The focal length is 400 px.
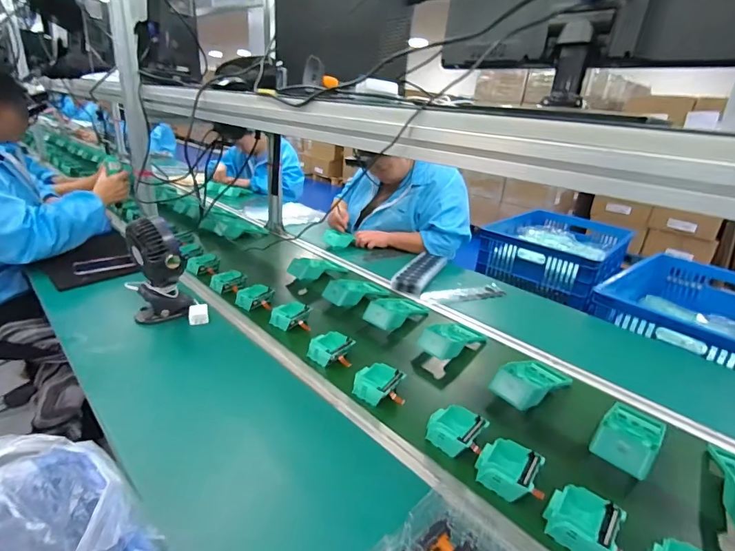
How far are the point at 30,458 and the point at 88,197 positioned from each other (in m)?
1.00

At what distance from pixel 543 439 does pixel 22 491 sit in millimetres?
736

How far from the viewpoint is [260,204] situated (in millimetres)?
2026

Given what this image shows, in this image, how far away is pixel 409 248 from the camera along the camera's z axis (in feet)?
4.90

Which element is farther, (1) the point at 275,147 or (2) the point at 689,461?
(1) the point at 275,147

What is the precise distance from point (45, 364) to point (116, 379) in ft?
2.11

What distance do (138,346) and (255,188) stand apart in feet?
4.87

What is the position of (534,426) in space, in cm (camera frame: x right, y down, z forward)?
(29.8, 26.9, 70.8)

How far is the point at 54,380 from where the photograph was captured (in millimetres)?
1276

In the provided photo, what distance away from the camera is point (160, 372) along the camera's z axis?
90.8 centimetres

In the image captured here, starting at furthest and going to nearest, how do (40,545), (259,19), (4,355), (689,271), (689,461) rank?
(689,271)
(259,19)
(4,355)
(689,461)
(40,545)

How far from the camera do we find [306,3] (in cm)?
97.1

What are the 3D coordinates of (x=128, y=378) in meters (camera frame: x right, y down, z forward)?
(-0.537, 0.232, 0.895)

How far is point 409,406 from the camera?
73.4 centimetres

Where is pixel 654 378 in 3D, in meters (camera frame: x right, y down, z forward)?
(0.840, 0.302, 1.166)

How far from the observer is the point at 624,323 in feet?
3.97

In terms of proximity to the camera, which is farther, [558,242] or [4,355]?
[558,242]

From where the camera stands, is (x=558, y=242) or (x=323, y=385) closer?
(x=323, y=385)

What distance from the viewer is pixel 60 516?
432 mm

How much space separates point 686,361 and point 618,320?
19.3 centimetres

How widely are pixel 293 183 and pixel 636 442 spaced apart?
2056 mm

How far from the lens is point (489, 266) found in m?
1.83

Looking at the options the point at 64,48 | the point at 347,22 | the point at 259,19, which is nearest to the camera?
the point at 347,22
